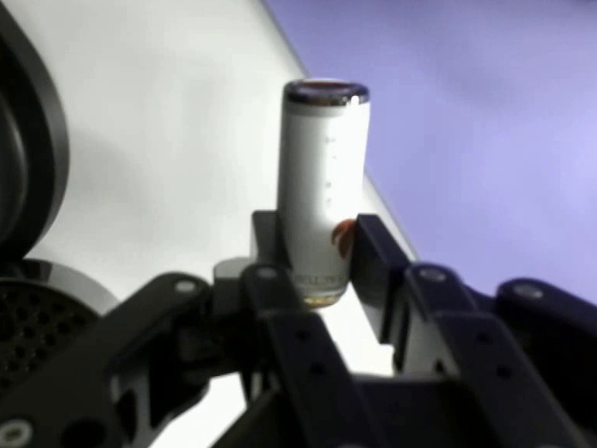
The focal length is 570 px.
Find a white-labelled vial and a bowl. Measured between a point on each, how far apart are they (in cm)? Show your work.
White-labelled vial: at (324, 160), depth ≈ 14.5 cm
Bowl: at (8, 339), depth ≈ 22.5 cm
Offset across the image ≈ 12.9 cm
Depth offset = 22.5 - 14.5 = 8.0 cm
Distance = √(offset across the image² + depth offset²) = √(12.9² + 8.0²) = 15.2 cm
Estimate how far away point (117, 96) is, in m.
0.208
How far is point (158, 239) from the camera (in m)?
0.230
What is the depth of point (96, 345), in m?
0.100
